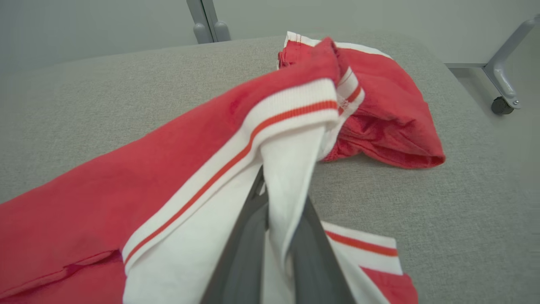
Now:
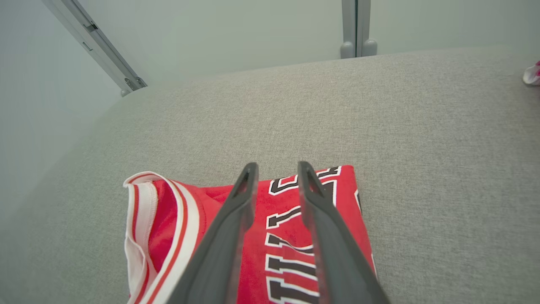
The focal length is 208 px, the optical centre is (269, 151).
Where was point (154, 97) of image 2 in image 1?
out of view
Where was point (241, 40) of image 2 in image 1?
[78, 20]
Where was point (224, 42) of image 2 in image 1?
[58, 22]
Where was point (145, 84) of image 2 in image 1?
out of view
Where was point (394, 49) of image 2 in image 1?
[243, 32]
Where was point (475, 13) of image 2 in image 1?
out of view
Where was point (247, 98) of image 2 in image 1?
[42, 101]
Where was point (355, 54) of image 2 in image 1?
[210, 36]
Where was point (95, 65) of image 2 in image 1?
out of view
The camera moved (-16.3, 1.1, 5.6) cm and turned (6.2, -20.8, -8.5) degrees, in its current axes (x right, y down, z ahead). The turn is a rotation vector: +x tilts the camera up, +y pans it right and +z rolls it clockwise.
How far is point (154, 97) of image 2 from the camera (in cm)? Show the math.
Match in image 1: out of view, so can't triangulate
Estimated depth ≈ 47.0 cm
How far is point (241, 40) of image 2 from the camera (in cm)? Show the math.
Match in image 1: (78, 20)
Lens distortion: too large to triangulate
Estimated depth ≈ 73.0 cm
